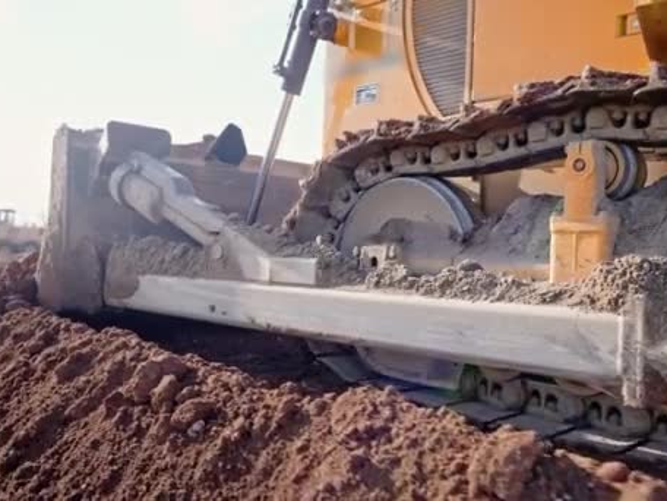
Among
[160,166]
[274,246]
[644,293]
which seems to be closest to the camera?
[644,293]

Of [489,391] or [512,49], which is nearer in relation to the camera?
[489,391]

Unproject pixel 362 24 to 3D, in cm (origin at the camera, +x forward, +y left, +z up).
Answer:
(423, -15, 119)

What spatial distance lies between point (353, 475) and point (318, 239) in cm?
139

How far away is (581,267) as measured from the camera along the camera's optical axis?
2.33 meters

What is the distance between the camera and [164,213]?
3.78m

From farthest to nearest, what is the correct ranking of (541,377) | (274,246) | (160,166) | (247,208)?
(247,208), (160,166), (274,246), (541,377)

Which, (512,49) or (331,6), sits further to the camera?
(331,6)

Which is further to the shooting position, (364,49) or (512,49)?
(364,49)

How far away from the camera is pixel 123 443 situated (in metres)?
2.50

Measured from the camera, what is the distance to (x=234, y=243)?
128 inches

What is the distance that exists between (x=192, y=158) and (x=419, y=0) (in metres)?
1.76

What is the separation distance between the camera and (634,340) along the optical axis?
191 cm

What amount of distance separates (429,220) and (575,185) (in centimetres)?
77

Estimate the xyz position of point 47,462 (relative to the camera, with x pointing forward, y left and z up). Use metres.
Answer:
(2.60, 0.91, -0.67)

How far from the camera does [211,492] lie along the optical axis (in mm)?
2149

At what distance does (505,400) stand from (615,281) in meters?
0.65

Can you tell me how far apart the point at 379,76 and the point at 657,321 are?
256cm

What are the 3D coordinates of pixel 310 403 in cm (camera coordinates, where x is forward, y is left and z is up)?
(236, 7, -45)

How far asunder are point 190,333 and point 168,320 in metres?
0.20

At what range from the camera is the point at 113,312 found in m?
3.97

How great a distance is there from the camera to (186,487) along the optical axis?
2.21 m

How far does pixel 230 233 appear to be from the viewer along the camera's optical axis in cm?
328
